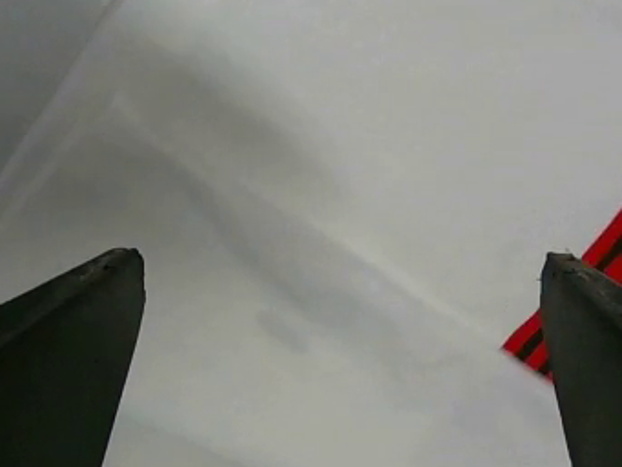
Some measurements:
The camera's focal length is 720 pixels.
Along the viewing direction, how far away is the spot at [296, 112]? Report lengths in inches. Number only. 9.9
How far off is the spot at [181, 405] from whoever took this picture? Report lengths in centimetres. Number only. 30.0
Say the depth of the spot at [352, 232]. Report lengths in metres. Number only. 0.280
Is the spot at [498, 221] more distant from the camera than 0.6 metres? No
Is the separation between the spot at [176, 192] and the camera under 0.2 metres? No
